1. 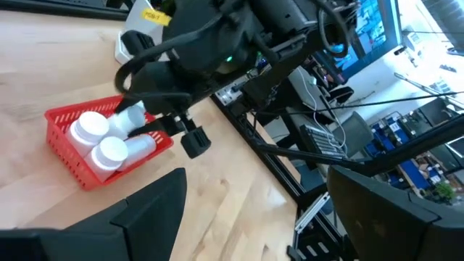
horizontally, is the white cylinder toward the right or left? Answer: Left.
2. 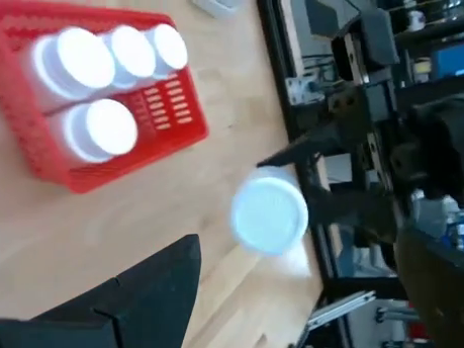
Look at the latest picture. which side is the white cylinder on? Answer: Left.
